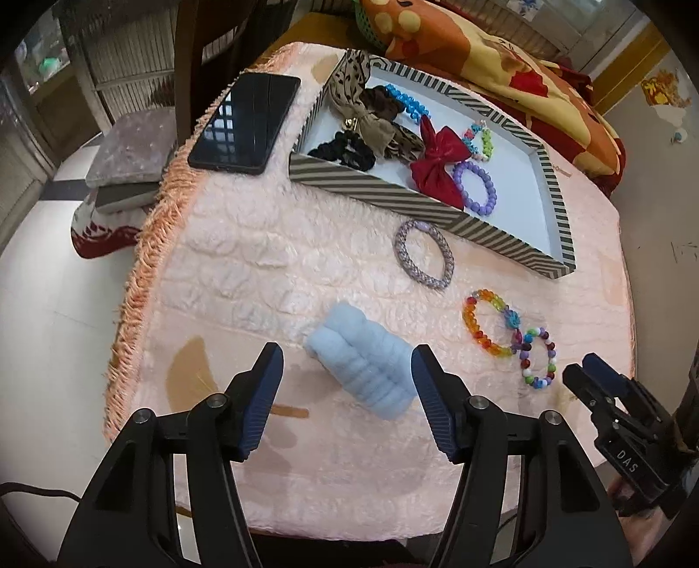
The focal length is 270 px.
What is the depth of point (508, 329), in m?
0.223
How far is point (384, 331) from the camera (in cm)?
16.2
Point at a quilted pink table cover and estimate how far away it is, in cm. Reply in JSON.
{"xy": [271, 271], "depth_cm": 18.7}
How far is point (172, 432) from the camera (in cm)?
6.2
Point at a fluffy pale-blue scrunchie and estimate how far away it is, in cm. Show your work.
Pixel: (365, 372)
Opposite edges: (343, 388), (391, 333)
Size in pixels = √((391 − 343)² + (388 − 333)²) = 73 px
Physical size ≈ 4.4 cm
Distance = focal length × physical size / size in pixels = 270 × 4.4 / 73 = 16.3 cm
